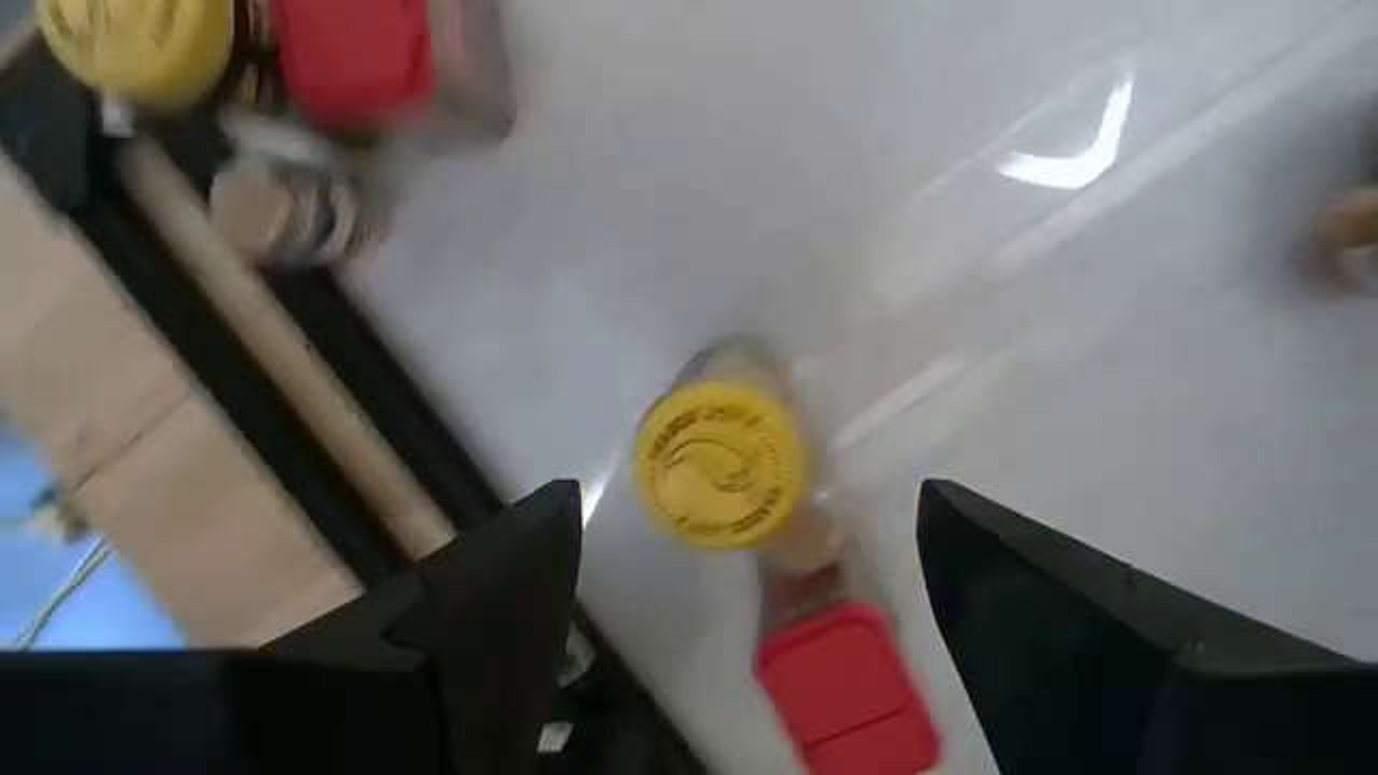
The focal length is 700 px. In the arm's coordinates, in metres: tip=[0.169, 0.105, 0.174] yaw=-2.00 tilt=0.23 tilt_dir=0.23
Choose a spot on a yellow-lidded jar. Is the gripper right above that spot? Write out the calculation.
Yellow-lidded jar: at (720, 466)
Spot straight below the gripper: (772, 425)
Error right in the picture ~ -0.014 m
Error up in the picture ~ -0.011 m
Picture right, in the arm's axes = (cos(yaw), sin(yaw)) = (cos(-2.00), sin(-2.00)) = (-0.416, -0.909)
Picture up, in the arm's axes = (-sin(yaw), cos(yaw)) = (0.909, -0.416)
Move = error right * picture right + error up * picture up = -0.014 * (-0.416, -0.909) + (-0.011) * (0.909, -0.416) = (-0.004, 0.017) m
Goal = tip + move = (0.169, 0.105) + (-0.004, 0.017) = (0.165, 0.122) m
Distance to move = sqrt((-0.004)**2 + 0.017**2) = 0.017 m
Lined up (within 0.02 m)? 0.017 < 0.02, so yes
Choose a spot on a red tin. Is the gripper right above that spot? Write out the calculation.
Red tin: at (849, 687)
Spot straight below the gripper: (772, 425)
Error right in the picture ~ 0.025 m
Error up in the picture ~ -0.098 m
Picture right, in the arm's axes = (cos(yaw), sin(yaw)) = (cos(-2.00), sin(-2.00)) = (-0.416, -0.909)
Picture up, in the arm's axes = (-sin(yaw), cos(yaw)) = (0.909, -0.416)
Move = error right * picture right + error up * picture up = 0.025 * (-0.416, -0.909) + (-0.098) * (0.909, -0.416) = (-0.099, 0.018) m
Goal = tip + move = (0.169, 0.105) + (-0.099, 0.018) = (0.070, 0.123) m
Distance to move = sqrt((-0.099)**2 + 0.018**2) = 0.101 m
Lined up (within 0.02 m)? 0.101 >= 0.02, so no
